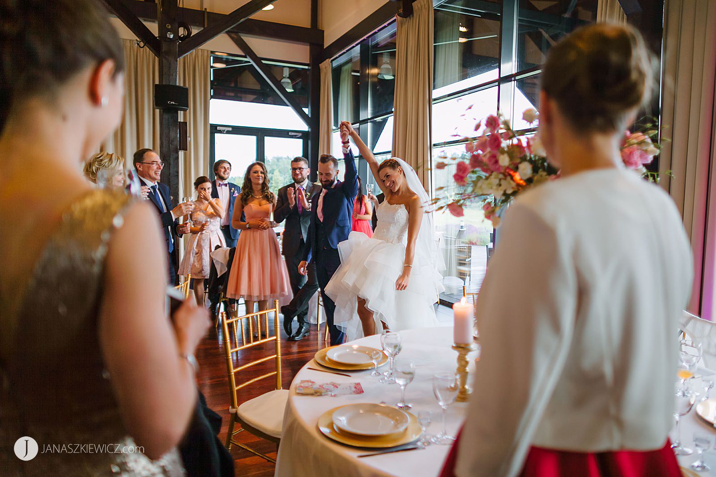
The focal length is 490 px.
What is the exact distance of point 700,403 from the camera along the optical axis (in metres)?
1.41

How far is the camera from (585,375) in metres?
0.70

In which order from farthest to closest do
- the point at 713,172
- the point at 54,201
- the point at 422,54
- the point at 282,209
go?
the point at 422,54
the point at 282,209
the point at 713,172
the point at 54,201

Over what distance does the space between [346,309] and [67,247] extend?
2.93 m

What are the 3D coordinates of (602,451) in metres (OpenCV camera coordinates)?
(0.37, 0.32, 0.74)

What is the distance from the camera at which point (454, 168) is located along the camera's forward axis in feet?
17.3

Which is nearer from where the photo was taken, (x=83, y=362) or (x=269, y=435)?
(x=83, y=362)

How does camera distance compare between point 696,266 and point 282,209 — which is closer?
point 696,266

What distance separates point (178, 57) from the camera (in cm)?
630

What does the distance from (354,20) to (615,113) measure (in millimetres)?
7381

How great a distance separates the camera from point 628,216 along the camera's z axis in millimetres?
688

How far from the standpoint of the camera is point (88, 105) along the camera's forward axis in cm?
66

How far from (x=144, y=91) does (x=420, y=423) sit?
25.4ft

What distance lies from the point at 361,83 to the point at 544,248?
724cm

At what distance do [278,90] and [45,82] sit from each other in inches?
322

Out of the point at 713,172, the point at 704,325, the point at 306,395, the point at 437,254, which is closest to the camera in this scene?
the point at 306,395

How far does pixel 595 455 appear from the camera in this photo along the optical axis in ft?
2.45

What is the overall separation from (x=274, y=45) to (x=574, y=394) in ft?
28.4

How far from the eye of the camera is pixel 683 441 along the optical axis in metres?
1.24

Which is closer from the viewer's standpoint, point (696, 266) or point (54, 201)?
point (54, 201)

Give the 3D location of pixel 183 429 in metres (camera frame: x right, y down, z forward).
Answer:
(-0.23, 0.25, 0.65)

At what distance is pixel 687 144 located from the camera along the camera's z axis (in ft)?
9.52

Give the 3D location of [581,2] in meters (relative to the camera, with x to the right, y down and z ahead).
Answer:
(1.84, -1.95, 4.02)
